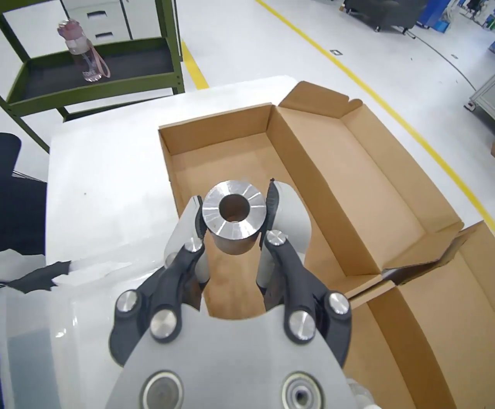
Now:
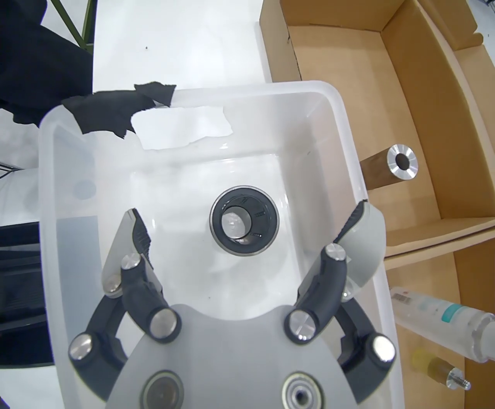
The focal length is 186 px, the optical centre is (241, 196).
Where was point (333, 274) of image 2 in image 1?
on the gripper
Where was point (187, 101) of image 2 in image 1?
[80, 266]
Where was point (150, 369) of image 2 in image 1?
on the gripper
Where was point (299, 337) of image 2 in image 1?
on the gripper
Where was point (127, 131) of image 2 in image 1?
[52, 285]
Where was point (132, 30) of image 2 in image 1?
[74, 181]
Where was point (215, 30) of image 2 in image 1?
[136, 168]
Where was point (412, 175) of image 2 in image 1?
hidden
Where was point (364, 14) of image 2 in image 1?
[244, 127]
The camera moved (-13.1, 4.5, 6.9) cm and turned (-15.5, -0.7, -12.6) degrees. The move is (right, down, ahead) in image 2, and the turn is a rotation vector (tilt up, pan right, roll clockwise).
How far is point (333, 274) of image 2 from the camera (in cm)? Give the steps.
In image 1: it moves with the camera, so can't triangulate
Depth ≈ 7.4 cm
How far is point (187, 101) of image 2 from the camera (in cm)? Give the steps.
In image 1: (80, 266)
Lens distortion: too large to triangulate
Depth ≈ 11.8 cm
